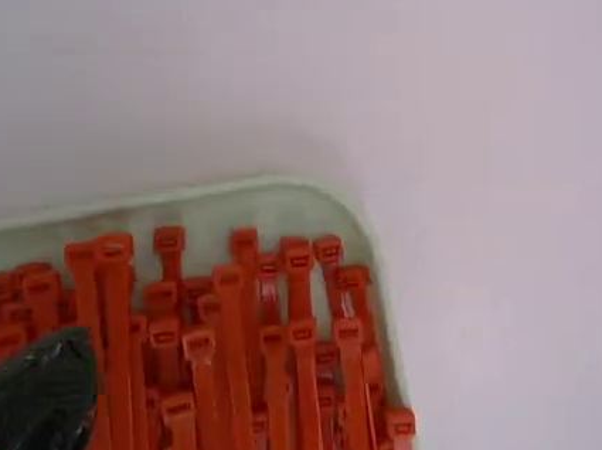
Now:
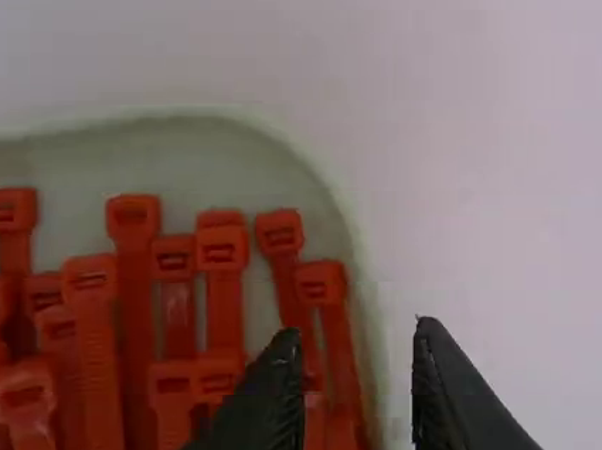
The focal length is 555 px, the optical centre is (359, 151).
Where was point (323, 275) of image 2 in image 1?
[356, 273]
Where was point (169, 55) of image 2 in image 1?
[255, 143]
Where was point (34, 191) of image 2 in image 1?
[184, 229]
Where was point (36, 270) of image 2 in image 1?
[183, 277]
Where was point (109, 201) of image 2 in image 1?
[231, 232]
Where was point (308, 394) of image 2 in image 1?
[349, 342]
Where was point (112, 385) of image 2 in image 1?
[241, 339]
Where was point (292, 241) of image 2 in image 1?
[337, 254]
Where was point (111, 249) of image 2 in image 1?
[229, 262]
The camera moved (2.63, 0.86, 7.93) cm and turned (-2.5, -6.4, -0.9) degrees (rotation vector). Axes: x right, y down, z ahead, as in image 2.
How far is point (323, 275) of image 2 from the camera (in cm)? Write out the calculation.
Match in image 1: (356, 273)
Lens distortion: small
Corrected for the turn = (356, 273) rotated by (2.5, 6.4, 0.9) degrees = (416, 249)
Parallax in x = 416 - 323 = 93 px
Pixels from centre = 416 - 359 = 57 px
Depth = (focal length * move right - pixels from centre * move ahead) / parallax = (555 * 2.63 - 57 * 7.93) / 93 = (1459.65 - 452.01) / 93 = 1007.64 / 93 = 10.8 cm
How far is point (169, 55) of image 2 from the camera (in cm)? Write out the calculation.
Match in image 1: (255, 143)
Lens distortion: small
Corrected for the turn = (255, 143) rotated by (2.5, 6.4, 0.9) degrees = (318, 118)
Parallax in x = 318 - 169 = 149 px
Pixels from centre = 318 - 359 = -41 px
Depth = (focal length * move right - pixels from centre * move ahead) / parallax = (555 * 2.63 - (-41) * 7.93) / 149 = (1459.65 - (-325.13)) / 149 = 1784.78 / 149 = 12.0 cm
